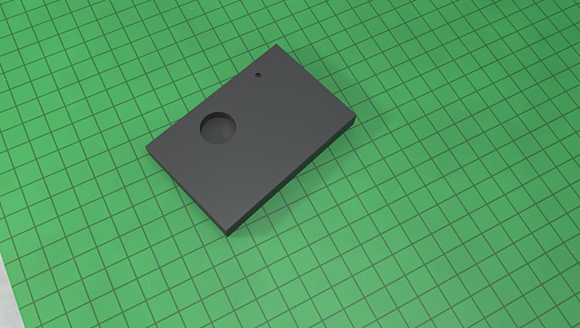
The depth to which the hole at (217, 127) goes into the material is 0.9 centimeters.
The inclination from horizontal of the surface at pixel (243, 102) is 0°.
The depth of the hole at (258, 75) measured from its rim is 0.3 centimeters.
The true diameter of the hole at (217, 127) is 2.6 centimeters.
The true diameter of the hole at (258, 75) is 0.4 centimeters.
